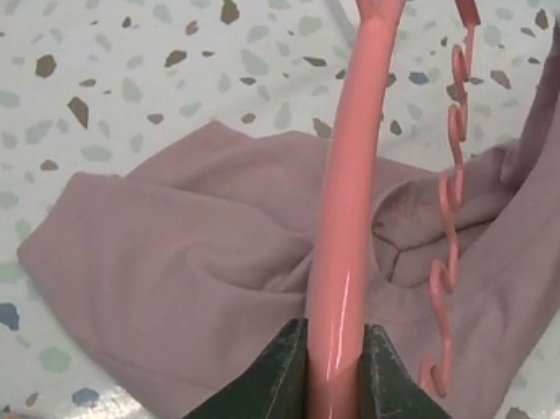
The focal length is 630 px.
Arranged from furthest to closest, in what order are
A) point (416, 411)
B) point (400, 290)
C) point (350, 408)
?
1. point (400, 290)
2. point (350, 408)
3. point (416, 411)

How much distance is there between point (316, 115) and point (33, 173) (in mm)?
200

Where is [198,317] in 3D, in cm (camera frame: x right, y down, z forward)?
(-4.8, 6.5, 38.5)

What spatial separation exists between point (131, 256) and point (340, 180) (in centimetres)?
30.1

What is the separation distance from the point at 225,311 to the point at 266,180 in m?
0.101

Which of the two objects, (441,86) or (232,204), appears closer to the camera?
(232,204)

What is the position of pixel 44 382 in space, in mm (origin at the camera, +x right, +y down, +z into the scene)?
(-143, 106, 406)

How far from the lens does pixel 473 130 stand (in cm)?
47.2

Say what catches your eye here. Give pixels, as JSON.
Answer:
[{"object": "coral-pink hanger", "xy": [348, 159]}]

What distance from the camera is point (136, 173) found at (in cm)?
45.2

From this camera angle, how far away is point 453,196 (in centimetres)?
42.1

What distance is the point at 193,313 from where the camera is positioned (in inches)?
15.23

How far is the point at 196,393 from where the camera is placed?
14.91 inches

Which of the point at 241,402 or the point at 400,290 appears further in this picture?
the point at 400,290

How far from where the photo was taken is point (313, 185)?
44.1 cm

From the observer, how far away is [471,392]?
414 mm

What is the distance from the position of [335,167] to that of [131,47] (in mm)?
390

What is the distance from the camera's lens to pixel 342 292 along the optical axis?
12.1 cm
